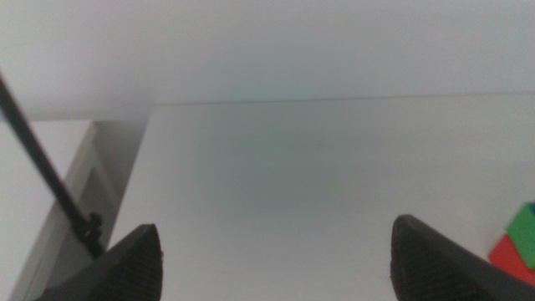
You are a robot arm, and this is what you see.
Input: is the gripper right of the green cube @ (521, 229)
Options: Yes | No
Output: No
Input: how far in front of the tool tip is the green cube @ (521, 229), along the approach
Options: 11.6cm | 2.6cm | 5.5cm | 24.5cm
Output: 24.5cm
